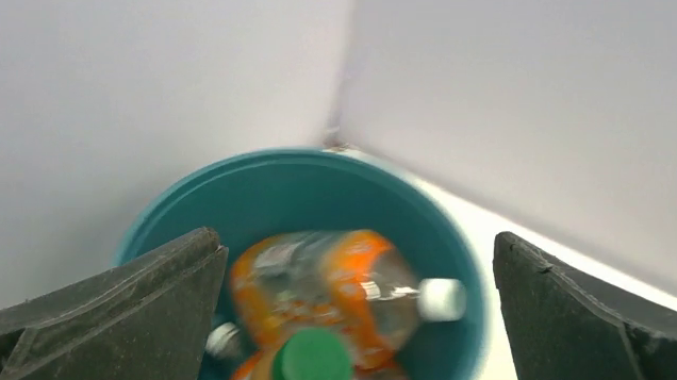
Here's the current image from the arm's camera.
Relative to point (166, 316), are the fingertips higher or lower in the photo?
Higher.

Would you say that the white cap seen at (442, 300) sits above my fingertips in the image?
No.

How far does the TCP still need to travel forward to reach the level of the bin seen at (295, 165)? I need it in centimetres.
~17.6 cm.

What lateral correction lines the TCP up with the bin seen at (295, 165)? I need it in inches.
Left 2.4 in.

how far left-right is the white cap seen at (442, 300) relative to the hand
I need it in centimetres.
Right 5.4 cm.

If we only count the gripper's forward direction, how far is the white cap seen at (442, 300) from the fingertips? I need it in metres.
~0.062 m.

